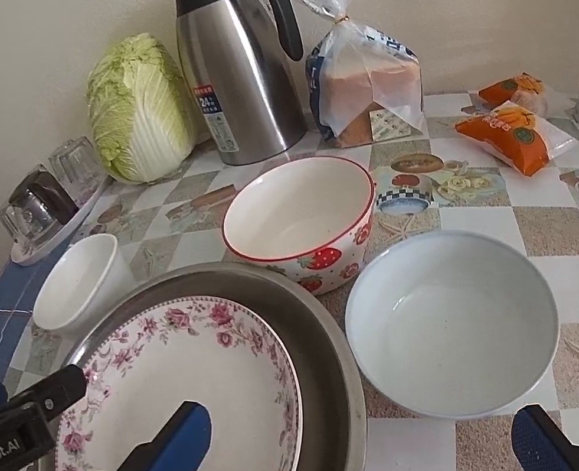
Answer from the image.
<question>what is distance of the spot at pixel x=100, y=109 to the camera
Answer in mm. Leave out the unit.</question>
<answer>417</answer>
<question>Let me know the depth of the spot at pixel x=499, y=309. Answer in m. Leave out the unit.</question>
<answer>0.185</answer>
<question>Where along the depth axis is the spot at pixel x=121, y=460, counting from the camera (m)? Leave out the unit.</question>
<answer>0.191</answer>
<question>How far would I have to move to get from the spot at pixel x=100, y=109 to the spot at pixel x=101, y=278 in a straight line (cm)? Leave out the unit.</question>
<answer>26.0</answer>
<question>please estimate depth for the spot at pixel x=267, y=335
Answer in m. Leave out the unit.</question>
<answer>0.195</answer>
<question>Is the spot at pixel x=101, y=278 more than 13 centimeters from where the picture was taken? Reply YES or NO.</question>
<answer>YES</answer>
